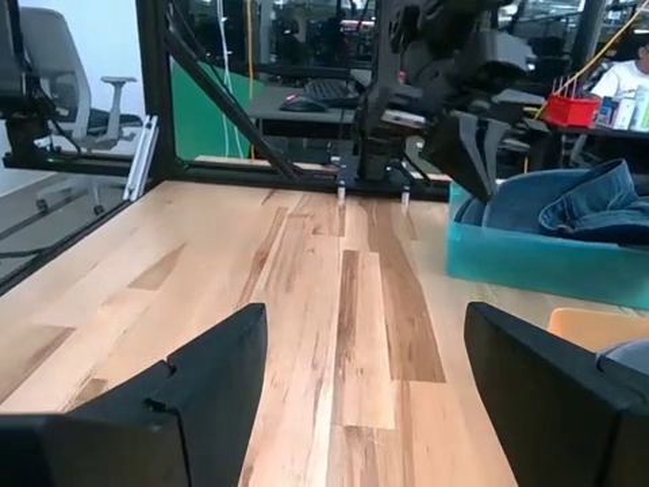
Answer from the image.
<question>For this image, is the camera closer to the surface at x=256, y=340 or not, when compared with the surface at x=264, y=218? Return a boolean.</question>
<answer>true</answer>
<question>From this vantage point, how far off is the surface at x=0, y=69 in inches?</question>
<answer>About 27 inches from the camera.</answer>
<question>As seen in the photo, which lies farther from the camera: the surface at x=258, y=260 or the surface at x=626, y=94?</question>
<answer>My answer is the surface at x=626, y=94.</answer>
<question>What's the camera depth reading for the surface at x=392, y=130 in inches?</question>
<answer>Roughly 16 inches from the viewpoint.</answer>
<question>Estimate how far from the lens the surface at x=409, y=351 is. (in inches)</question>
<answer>About 15 inches from the camera.</answer>
